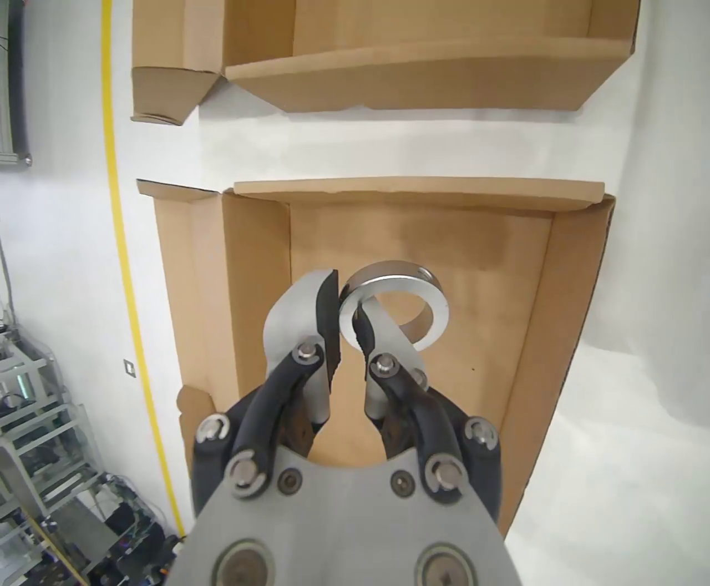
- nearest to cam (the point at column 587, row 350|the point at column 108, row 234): the point at column 587, row 350
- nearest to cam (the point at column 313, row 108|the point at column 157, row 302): the point at column 313, row 108
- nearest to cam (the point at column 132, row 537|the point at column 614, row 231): the point at column 614, row 231
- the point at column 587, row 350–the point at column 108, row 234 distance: 88 inches
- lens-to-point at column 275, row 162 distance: 9 inches
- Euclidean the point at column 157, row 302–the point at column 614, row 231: 75 inches
